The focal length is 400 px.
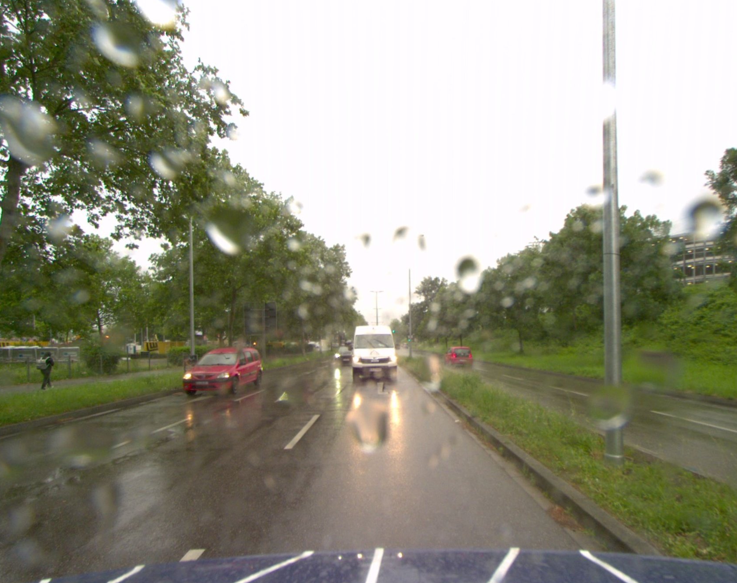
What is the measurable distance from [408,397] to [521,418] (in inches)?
240

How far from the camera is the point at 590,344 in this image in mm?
34444

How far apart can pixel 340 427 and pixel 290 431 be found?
1.00 m

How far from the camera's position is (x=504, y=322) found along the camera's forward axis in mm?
36624

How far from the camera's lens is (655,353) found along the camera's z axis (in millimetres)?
23831

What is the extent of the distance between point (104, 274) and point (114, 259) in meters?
34.7

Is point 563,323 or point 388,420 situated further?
point 563,323

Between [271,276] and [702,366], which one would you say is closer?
[702,366]

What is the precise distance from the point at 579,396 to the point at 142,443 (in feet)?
40.6

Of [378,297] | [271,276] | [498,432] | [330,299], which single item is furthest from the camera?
[378,297]

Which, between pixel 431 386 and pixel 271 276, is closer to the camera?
pixel 431 386

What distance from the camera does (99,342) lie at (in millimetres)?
25157

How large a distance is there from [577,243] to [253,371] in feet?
63.5

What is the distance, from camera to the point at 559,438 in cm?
536

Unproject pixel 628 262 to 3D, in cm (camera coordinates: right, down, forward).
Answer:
(1435, -153, 2212)

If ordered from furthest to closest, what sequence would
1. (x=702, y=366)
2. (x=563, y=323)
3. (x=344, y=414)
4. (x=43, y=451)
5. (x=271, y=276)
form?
1. (x=563, y=323)
2. (x=271, y=276)
3. (x=702, y=366)
4. (x=344, y=414)
5. (x=43, y=451)

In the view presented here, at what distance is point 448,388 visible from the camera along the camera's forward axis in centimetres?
1085

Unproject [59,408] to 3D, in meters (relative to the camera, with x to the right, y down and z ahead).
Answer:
(-8.05, 3.08, 10.32)

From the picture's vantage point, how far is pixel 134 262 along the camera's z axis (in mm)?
44421

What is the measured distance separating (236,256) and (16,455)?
59.2ft

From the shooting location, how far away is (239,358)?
14.6m

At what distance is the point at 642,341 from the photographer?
92.6 ft

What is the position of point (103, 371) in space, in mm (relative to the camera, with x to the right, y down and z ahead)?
(-16547, 5058, 25105)
